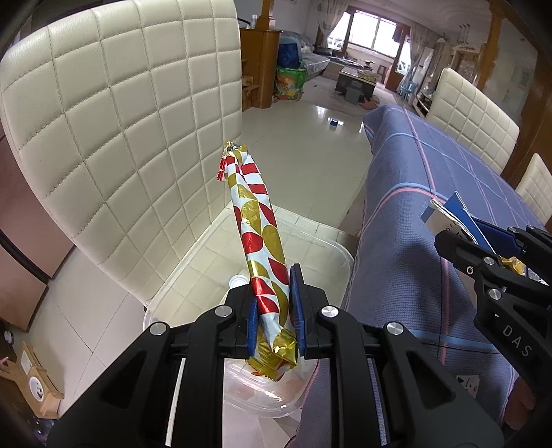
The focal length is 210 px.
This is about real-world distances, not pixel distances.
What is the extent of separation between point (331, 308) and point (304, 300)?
0.042 ft

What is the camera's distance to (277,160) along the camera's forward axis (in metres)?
1.451

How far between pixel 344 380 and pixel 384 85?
20.038 ft

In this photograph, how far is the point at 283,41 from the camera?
1.780 m

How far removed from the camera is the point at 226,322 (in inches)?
2.79

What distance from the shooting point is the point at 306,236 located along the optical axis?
0.514 meters

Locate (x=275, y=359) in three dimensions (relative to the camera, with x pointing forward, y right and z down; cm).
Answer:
(8.2, 0.0, 6.2)

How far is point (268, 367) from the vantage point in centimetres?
8.2

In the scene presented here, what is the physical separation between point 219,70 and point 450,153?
45.4 cm

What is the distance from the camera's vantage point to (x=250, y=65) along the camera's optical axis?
1.634 metres

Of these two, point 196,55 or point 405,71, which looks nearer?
point 196,55

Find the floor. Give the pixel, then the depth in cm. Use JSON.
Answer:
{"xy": [320, 114], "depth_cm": 208.4}

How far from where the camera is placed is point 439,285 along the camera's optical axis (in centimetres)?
12.5

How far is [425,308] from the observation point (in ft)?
0.379

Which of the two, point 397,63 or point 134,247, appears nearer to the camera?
point 134,247

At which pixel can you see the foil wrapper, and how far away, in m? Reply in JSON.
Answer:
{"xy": [262, 234], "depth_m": 0.113}

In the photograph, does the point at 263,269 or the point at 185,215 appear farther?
the point at 185,215

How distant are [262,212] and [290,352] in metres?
0.078

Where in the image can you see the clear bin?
(320, 248)

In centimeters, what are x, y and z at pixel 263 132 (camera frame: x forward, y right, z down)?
(166.5, -9.4, -74.3)
